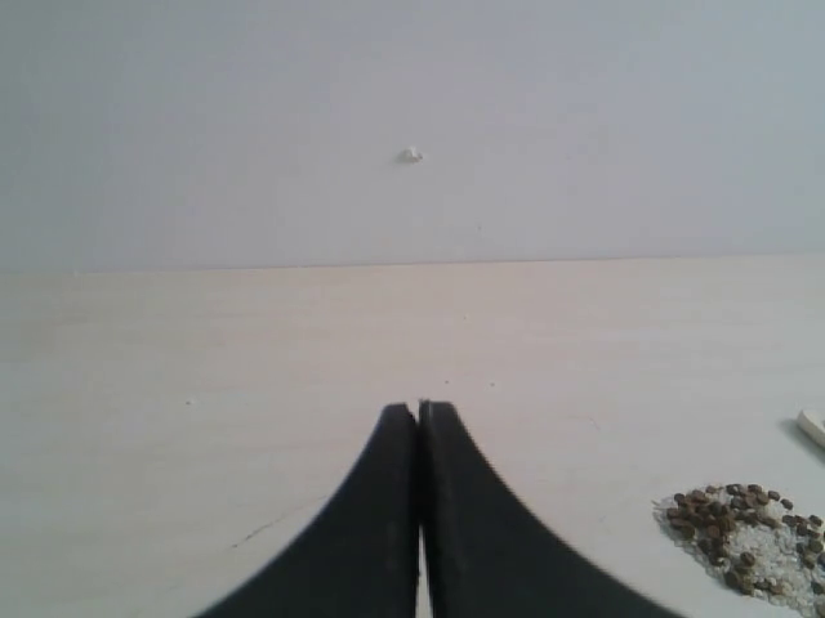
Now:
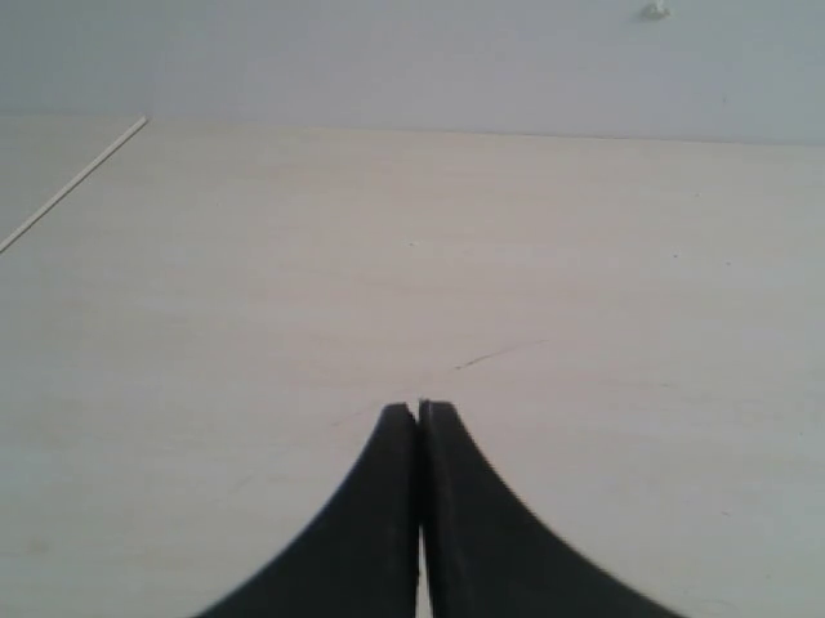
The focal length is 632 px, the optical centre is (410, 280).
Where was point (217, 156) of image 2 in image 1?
out of view
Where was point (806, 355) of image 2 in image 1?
[559, 471]
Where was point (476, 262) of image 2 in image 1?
[256, 414]
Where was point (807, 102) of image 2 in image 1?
[544, 226]
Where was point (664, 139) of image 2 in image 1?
[434, 264]
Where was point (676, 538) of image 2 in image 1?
out of view
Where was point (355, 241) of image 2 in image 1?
[121, 407]
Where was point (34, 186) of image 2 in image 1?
out of view
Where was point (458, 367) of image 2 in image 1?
[234, 545]
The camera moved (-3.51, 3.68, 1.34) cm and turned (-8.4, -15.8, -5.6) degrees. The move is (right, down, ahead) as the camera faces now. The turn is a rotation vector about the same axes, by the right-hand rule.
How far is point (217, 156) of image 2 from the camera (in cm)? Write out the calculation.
Same point in image 1: out of view, so can't triangulate
Depth by eye ≈ 62.5 cm
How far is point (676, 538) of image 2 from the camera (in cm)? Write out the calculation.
Same point in image 1: out of view, so can't triangulate
Depth by eye ≈ 29.4 cm
